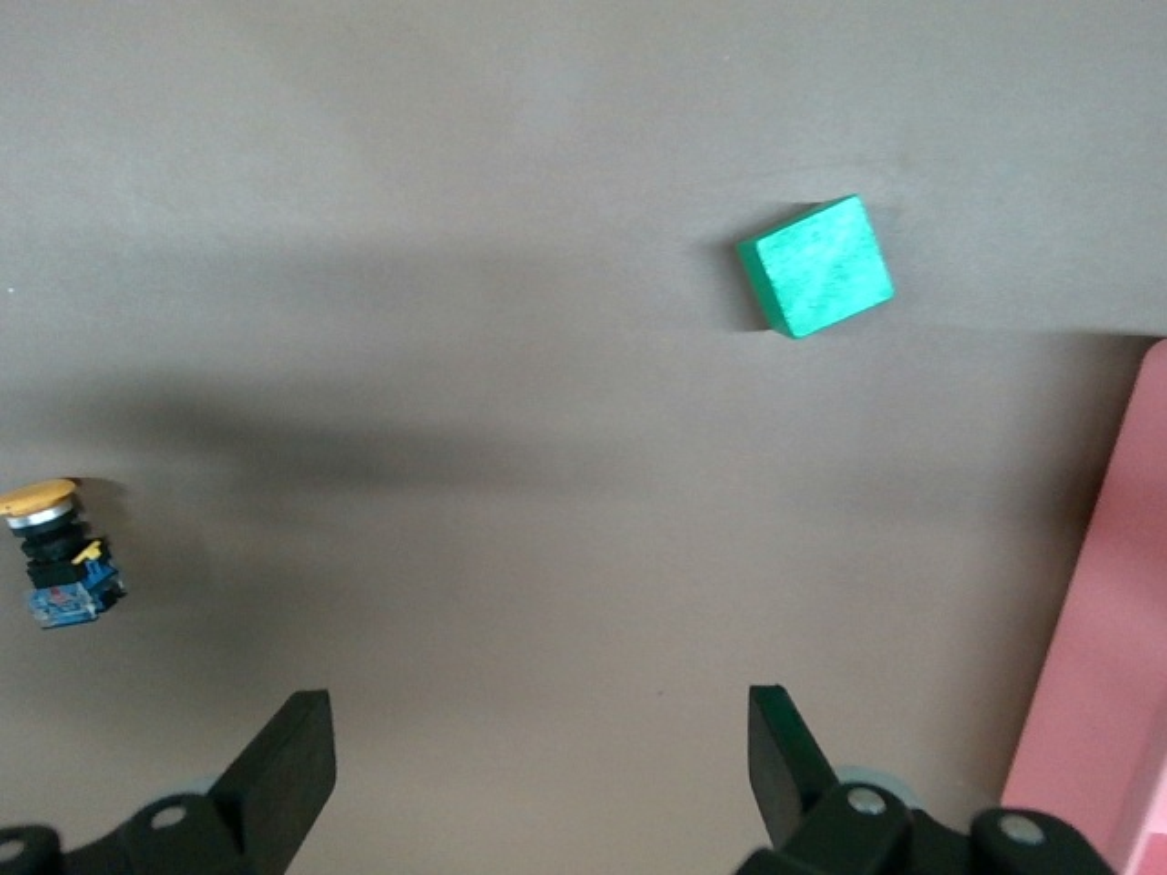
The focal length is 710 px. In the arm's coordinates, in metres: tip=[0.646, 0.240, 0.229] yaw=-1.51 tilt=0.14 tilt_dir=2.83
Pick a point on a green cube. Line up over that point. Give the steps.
Green cube: at (815, 268)
Spot straight below the gripper: (585, 448)
Offset right in the picture ≈ 0.105 m
Offset up in the picture ≈ 0.095 m
Picture right, in the arm's axes = (cos(yaw), sin(yaw)) = (cos(-1.51), sin(-1.51)) = (0.061, -0.998)
Picture up, in the arm's axes = (-sin(yaw), cos(yaw)) = (0.998, 0.061)
Move = offset right × picture right + offset up × picture up = 0.105 × (0.061, -0.998) + 0.095 × (0.998, 0.061) = (0.101, -0.099) m
Target = tip + move = (0.646, 0.240) + (0.101, -0.099) = (0.747, 0.141) m
Distance to move = √(0.101² + (-0.099)²) = 0.141 m
Lined up to begin with (within 0.02 m)? 0.141 ≥ 0.02, so no
